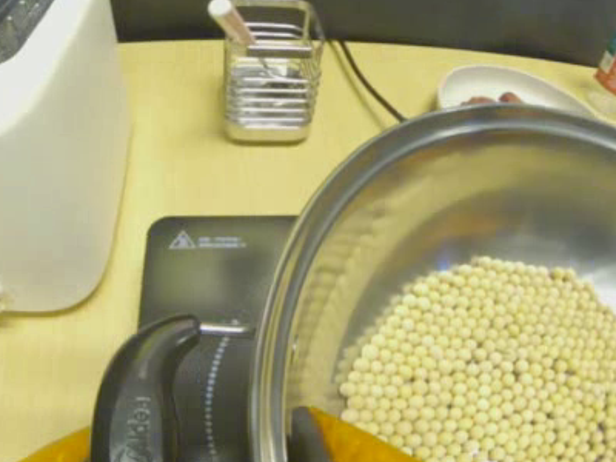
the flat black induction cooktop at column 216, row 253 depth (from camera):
26.8cm
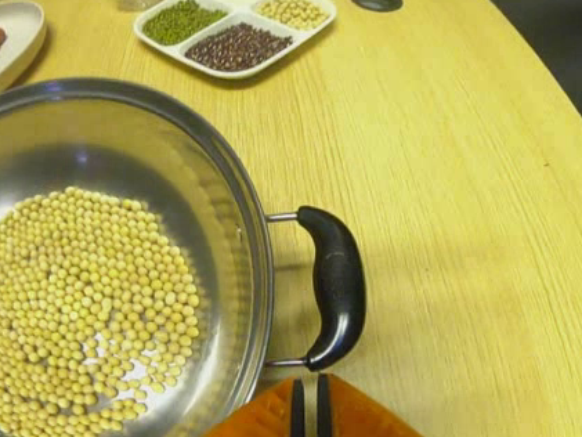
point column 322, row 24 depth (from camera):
35.4cm
